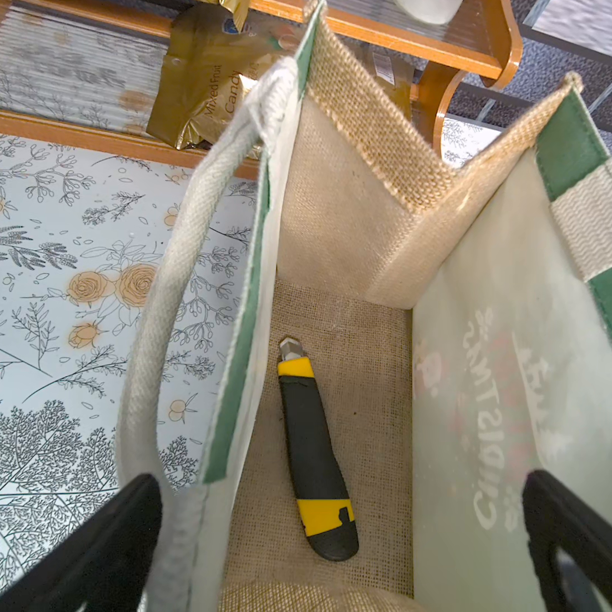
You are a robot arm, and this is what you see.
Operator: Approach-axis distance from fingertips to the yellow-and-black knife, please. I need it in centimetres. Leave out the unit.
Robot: 12.8
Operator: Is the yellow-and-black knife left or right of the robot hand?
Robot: left
